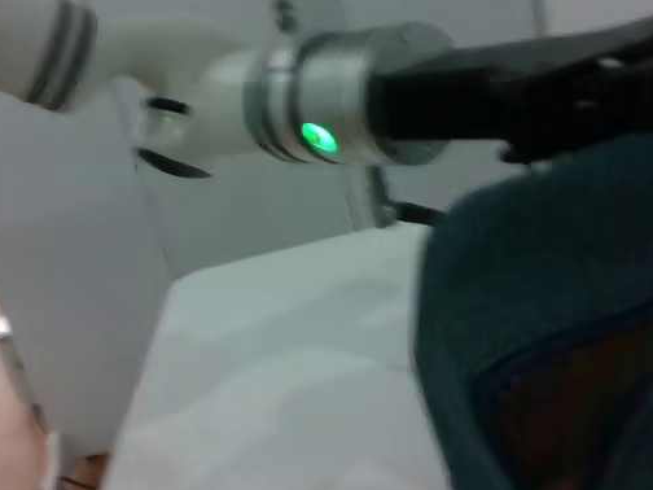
The range from the camera to point (x=224, y=477) is 0.42 m.
Point (x=91, y=246) has a depth from the camera of 1.50 m.
Of point (x=360, y=256) and point (x=165, y=285), the more remote from the camera is point (x=165, y=285).
Seen from the camera, point (x=388, y=261) lies at a depth of 0.61 m.
